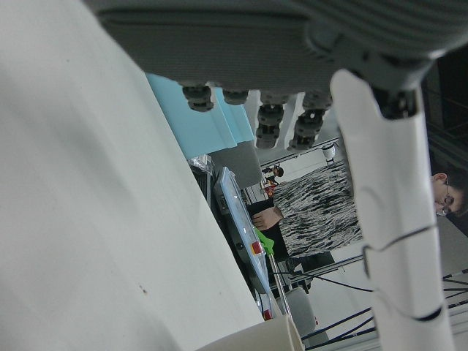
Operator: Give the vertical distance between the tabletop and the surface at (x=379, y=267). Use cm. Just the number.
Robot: 15.3
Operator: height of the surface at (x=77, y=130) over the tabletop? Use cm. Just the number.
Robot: 0.0
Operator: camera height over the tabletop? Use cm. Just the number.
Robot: 13.6
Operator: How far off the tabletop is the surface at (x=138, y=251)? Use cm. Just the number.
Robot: 0.0
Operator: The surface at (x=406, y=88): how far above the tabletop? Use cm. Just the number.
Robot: 16.7
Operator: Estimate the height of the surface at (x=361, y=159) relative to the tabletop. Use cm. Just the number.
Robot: 15.6
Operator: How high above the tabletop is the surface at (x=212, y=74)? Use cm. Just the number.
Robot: 12.9
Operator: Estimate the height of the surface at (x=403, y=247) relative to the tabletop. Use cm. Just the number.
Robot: 15.9
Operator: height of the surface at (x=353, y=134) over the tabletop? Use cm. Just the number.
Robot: 15.6
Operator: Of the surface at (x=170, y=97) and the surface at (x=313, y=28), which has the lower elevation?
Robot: surface at (x=170, y=97)
